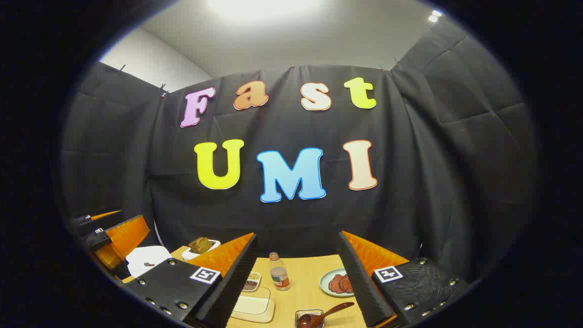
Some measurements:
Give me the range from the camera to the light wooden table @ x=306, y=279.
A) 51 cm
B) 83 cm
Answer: A
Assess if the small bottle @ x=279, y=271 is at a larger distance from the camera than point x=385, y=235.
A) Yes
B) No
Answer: B
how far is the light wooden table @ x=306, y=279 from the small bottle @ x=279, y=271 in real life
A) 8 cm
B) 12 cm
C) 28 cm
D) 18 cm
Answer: D
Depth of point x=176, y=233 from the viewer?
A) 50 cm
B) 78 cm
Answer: B
